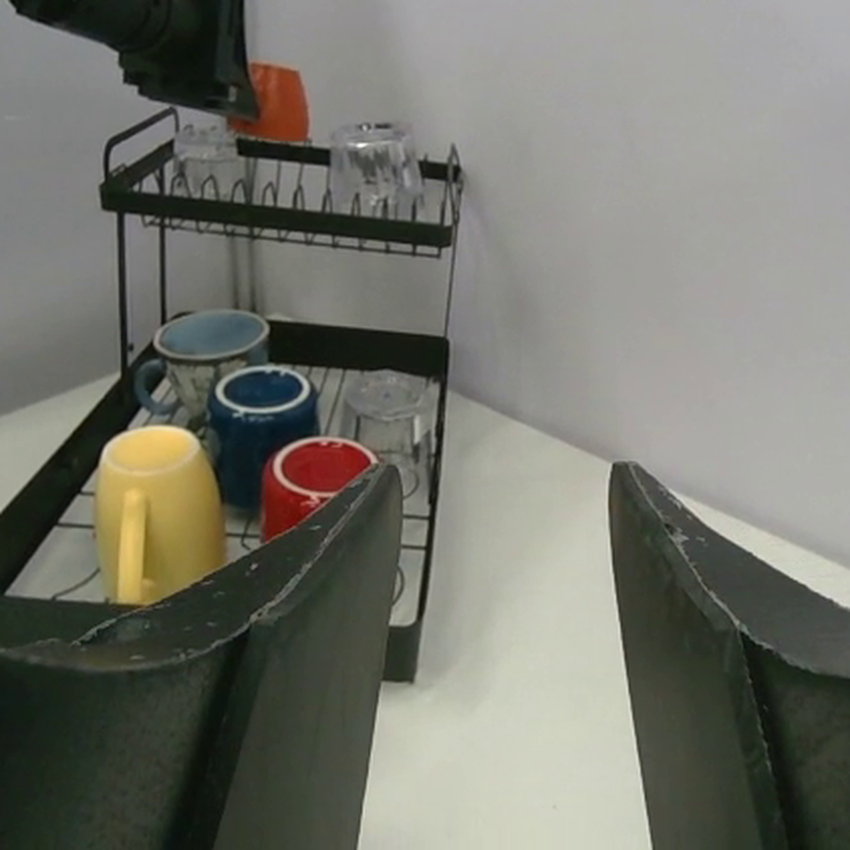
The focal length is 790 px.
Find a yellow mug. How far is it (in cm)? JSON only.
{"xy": [158, 516], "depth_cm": 48.2}
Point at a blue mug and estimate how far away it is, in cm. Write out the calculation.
Pixel: (208, 345)
Edge pixels: (148, 409), (245, 313)
Size in the image = √((245 − 148)² + (409 − 313)²) = 136 px
Physical size ≈ 12.2 cm
Depth = focal length × physical size / size in the image = 790 × 12.2 / 136 = 70.9 cm
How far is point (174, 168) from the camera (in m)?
0.688
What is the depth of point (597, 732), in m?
0.506
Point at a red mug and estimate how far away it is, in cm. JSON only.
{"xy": [311, 468], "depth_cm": 53.4}
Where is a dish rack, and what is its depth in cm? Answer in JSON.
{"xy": [43, 577], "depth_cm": 53.8}
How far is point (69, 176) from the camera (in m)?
0.764
